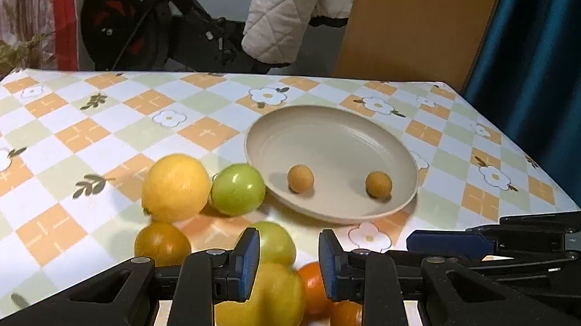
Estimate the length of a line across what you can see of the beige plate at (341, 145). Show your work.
Physical size ≈ 19.4 cm
Opposite edges: (246, 137), (416, 191)
Size in pixels = √((416 - 246)² + (191 - 137)²) = 178 px
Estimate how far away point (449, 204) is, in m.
0.373
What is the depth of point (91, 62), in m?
1.354
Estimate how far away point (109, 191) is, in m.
0.304
